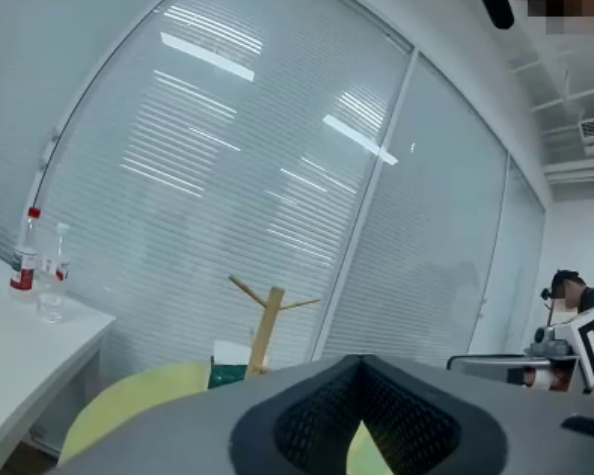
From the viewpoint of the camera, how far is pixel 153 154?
67.3 centimetres

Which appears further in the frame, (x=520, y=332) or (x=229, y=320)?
(x=520, y=332)

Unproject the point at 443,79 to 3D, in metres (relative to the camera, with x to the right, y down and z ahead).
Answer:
(0.808, -0.969, 1.007)

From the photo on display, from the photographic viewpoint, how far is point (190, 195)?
0.712 m

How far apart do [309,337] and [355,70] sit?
113.0 centimetres

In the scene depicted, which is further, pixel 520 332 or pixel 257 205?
pixel 520 332

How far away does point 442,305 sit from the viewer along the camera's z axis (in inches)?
39.49

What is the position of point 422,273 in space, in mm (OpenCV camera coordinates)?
(592, 174, 959)

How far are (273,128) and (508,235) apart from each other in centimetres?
172.2

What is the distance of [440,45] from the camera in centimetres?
100.5

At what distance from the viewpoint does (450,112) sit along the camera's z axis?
101.9cm

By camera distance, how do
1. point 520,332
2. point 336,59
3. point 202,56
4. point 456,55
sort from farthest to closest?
point 520,332 > point 456,55 > point 336,59 > point 202,56

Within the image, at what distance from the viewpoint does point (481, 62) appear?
3.706 ft

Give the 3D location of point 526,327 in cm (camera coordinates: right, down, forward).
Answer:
(215.2, 89.1, 137.6)

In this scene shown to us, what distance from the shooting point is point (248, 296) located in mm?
764

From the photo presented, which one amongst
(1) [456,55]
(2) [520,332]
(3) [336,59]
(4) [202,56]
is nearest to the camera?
(4) [202,56]

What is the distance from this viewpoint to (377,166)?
880mm

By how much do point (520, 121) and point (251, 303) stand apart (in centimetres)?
253.6

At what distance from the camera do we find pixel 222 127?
730 mm

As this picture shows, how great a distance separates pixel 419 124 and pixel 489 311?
1310mm

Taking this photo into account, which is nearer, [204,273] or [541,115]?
[204,273]

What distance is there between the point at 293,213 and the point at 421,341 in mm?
894

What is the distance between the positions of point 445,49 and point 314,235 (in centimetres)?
149.1
